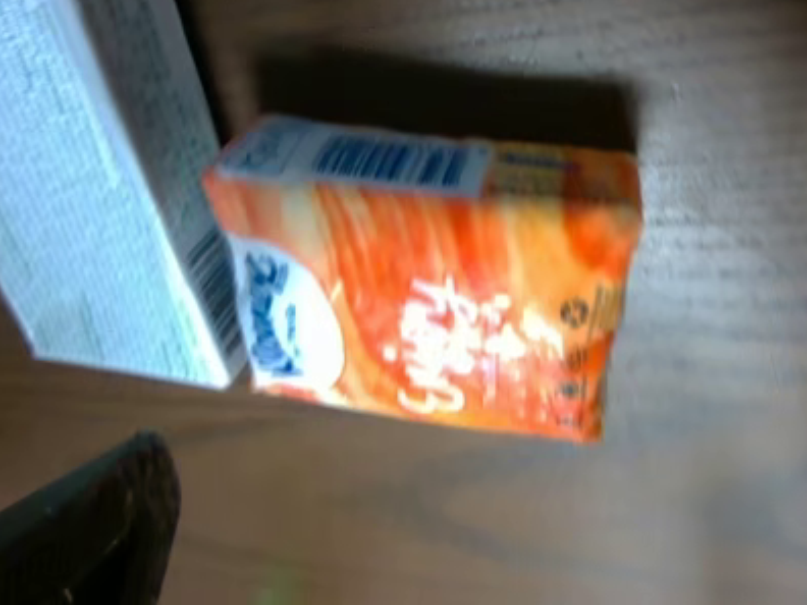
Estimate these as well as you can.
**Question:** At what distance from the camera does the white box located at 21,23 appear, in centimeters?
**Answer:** 9.5cm

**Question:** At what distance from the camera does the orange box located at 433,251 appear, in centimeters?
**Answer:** 10.8cm

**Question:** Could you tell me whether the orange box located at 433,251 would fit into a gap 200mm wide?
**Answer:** yes

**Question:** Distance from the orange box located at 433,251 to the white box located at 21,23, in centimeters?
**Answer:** 6.9cm

